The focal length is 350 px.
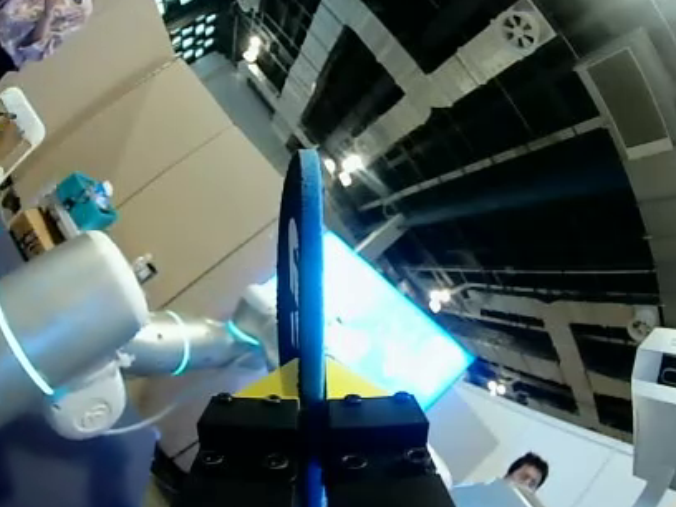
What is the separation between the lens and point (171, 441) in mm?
1796

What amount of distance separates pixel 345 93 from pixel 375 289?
490.5 centimetres

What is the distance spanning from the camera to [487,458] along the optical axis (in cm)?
208.3

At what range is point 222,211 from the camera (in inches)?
84.02

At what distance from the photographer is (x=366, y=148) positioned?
6.073 m

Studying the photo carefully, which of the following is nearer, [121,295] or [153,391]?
[121,295]

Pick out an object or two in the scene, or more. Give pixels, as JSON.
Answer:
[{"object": "insole", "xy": [309, 269]}]

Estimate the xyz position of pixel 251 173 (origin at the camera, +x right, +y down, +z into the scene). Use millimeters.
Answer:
(-576, -530, 2235)

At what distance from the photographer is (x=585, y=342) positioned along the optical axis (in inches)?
185.57

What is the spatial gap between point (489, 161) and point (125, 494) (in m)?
4.973

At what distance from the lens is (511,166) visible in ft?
13.757

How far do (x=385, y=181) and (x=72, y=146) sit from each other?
5.510 metres

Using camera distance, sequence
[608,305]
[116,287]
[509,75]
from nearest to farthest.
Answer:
1. [116,287]
2. [509,75]
3. [608,305]

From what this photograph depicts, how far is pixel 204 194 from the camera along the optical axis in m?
2.135

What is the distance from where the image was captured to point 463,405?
2.306 m

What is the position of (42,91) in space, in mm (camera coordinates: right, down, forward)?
(-1993, -1050, 1540)

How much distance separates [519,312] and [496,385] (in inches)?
105.64

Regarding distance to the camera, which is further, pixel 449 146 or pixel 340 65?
pixel 340 65
